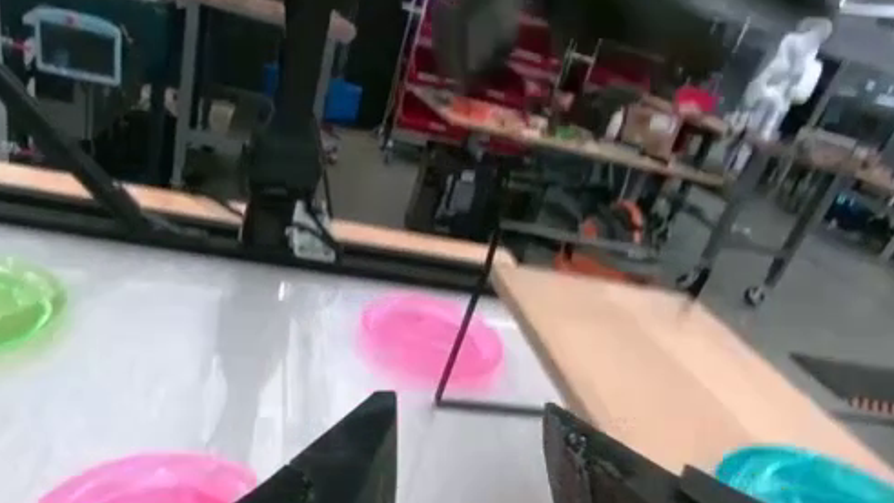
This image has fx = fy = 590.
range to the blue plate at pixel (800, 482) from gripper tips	0.25 meters.
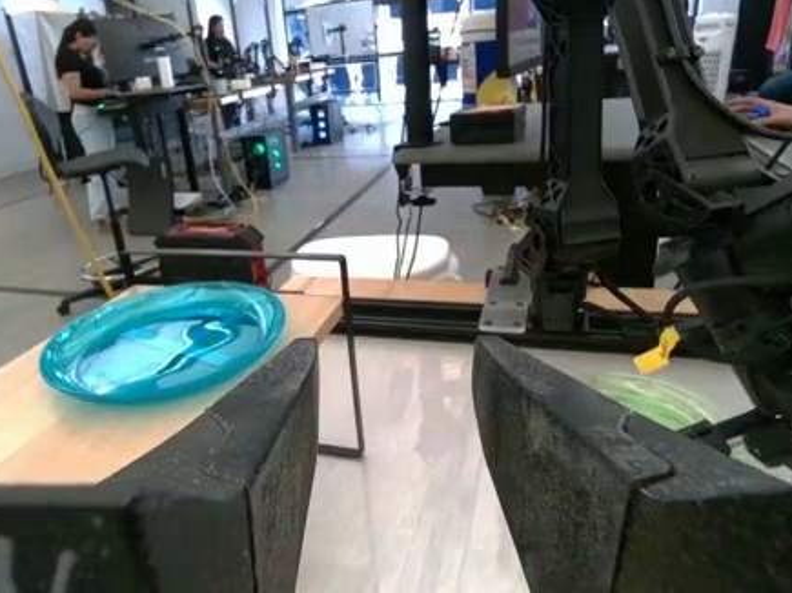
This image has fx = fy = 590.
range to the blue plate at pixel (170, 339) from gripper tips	0.31 meters.
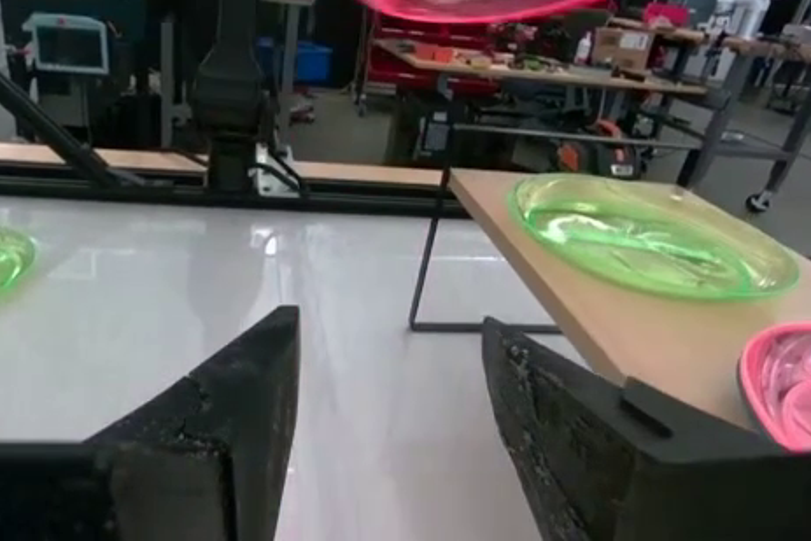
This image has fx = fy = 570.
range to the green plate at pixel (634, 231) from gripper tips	0.30 meters.
